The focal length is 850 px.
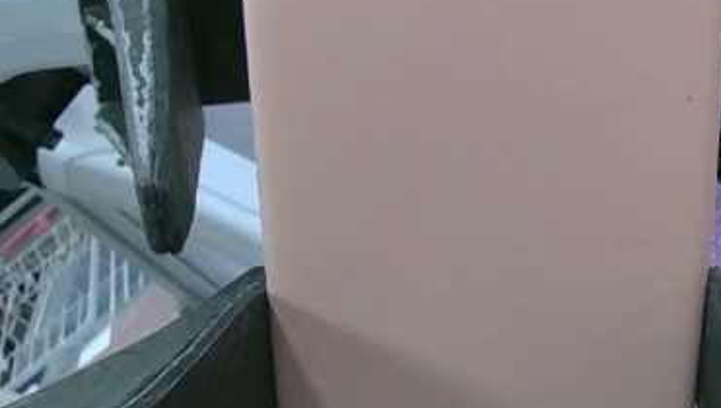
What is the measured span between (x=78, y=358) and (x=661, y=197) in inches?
35.93

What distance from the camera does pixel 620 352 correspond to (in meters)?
0.129

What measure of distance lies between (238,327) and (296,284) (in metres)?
0.015

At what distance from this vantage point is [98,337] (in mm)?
944

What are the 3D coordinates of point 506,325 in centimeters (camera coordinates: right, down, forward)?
(2.3, 1.9, 13.2)

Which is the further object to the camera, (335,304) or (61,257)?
(61,257)

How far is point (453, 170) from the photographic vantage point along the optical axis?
12.7cm

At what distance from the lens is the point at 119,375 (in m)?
0.101

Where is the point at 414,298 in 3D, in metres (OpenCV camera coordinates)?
(0.009, 0.015, 0.132)

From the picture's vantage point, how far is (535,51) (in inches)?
4.64

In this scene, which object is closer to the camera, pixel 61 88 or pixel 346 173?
pixel 346 173

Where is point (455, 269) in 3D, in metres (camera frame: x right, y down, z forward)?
(0.015, 0.010, 0.130)

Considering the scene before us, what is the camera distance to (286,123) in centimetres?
12.7

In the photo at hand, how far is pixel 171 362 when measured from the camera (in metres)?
0.104

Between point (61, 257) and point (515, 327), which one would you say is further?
point (61, 257)

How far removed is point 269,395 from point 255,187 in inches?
14.88

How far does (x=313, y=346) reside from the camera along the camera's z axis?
5.33 inches

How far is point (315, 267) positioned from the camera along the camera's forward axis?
0.133 m

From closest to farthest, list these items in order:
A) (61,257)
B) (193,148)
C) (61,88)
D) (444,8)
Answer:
1. (444,8)
2. (193,148)
3. (61,88)
4. (61,257)

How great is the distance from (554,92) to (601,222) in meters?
0.021

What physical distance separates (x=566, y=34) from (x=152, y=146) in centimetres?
6.5

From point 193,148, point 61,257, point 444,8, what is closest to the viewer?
point 444,8
